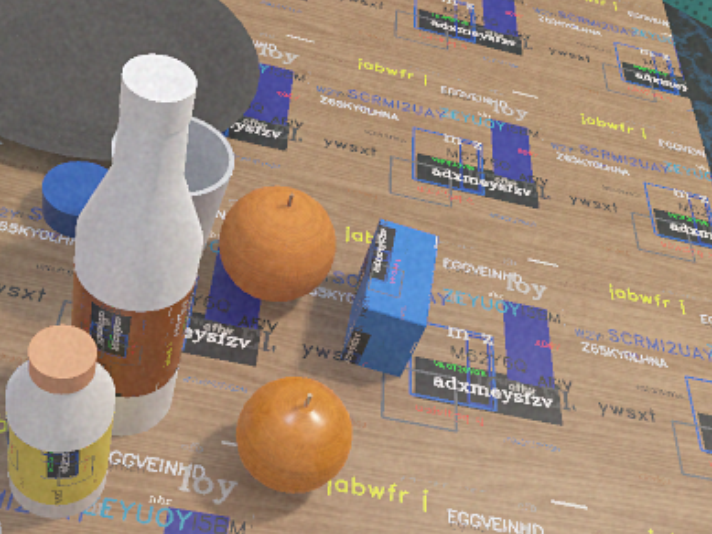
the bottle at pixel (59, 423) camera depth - 43.8 centimeters
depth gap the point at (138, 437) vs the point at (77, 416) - 10.2 centimeters
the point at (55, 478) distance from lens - 46.7 centimeters
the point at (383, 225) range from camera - 62.8 centimeters
